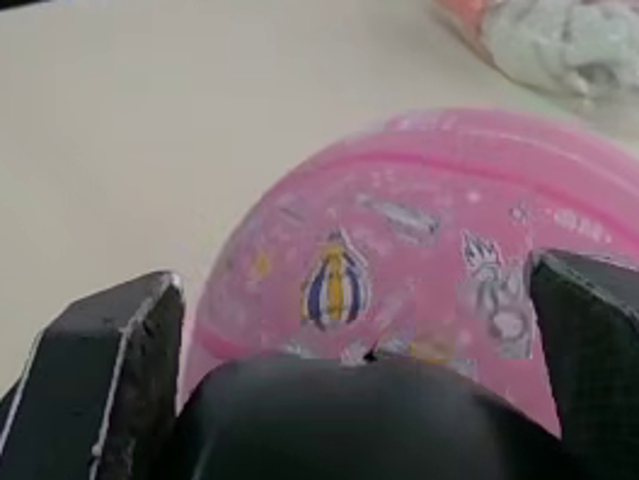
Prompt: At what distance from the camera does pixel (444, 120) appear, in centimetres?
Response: About 28.0 cm.

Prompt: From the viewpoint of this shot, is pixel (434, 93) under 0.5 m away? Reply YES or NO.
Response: NO.

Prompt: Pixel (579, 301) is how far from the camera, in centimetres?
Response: About 8.5 cm.

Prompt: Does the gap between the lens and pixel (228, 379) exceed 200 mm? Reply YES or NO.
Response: NO.

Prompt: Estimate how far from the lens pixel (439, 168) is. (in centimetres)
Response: About 25.7 cm.

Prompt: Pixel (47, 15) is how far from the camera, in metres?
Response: About 0.769 m.

